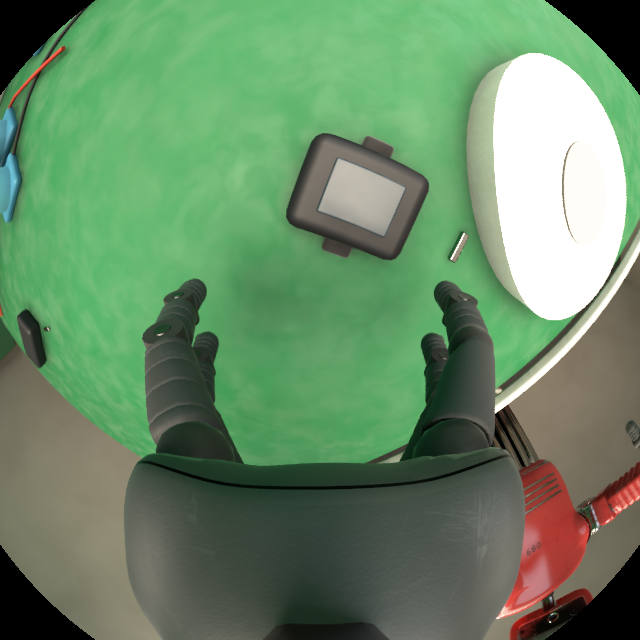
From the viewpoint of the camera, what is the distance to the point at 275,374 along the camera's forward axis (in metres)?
0.238

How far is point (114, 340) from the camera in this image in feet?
0.715

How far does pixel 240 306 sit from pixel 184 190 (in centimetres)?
11.0

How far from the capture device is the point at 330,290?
190 millimetres

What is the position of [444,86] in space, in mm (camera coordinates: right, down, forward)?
(95, -179, 97)

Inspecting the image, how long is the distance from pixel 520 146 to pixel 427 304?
160mm

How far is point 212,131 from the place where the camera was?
121mm

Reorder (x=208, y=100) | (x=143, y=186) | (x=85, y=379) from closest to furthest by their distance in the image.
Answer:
(x=208, y=100) → (x=143, y=186) → (x=85, y=379)

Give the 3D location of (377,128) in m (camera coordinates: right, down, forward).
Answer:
(0.040, -0.135, 0.124)

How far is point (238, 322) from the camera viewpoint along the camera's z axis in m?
0.205

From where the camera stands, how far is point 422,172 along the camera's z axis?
0.457 ft

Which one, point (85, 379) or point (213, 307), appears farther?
point (85, 379)

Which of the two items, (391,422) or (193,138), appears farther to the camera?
(391,422)

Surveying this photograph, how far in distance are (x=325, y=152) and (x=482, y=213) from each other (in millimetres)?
126

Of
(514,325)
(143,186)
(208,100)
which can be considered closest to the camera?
(208,100)

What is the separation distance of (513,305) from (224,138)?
31.1 centimetres

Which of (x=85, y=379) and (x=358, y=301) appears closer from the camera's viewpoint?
(x=358, y=301)

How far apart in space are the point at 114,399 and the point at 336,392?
38.5 centimetres

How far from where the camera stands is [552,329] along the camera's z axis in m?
0.215

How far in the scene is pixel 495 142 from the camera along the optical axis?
93 millimetres

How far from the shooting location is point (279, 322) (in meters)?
0.205

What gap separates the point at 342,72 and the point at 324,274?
0.162m

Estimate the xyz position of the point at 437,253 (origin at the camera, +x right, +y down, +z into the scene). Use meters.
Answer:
(0.097, -0.055, 0.172)
